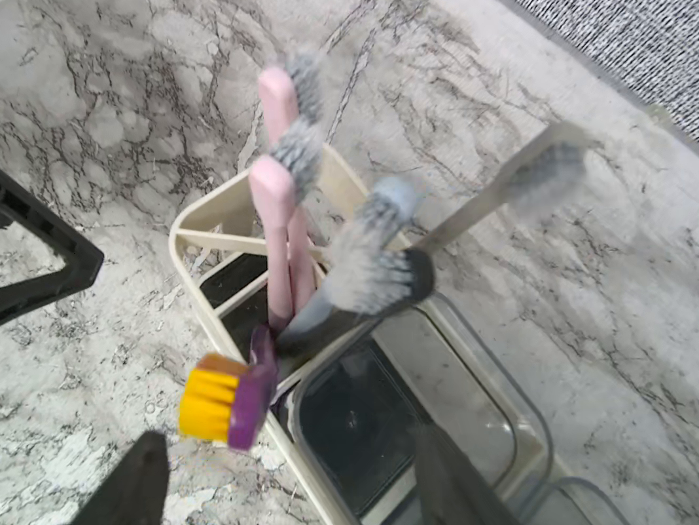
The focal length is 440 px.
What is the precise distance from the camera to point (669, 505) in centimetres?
30.8

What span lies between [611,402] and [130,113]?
37.4 cm

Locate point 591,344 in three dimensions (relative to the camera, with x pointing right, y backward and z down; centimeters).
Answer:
(16.1, -33.0, 4.9)

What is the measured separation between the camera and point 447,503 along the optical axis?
0.088 m

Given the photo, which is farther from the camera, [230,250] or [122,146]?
[122,146]

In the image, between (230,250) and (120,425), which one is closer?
(230,250)

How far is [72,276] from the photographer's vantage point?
154 millimetres

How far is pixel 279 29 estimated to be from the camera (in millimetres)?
348

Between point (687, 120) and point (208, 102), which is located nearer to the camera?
point (208, 102)

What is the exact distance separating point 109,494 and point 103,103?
29.1 centimetres

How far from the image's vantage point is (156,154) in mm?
288

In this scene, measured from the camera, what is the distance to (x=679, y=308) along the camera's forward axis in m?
0.359

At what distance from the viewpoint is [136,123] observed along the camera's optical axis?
0.953ft

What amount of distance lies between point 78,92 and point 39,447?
0.217 meters

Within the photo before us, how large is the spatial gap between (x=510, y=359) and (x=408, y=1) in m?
0.301

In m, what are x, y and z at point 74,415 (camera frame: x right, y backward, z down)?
(-0.150, -0.231, 0.076)

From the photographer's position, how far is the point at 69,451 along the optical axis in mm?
226
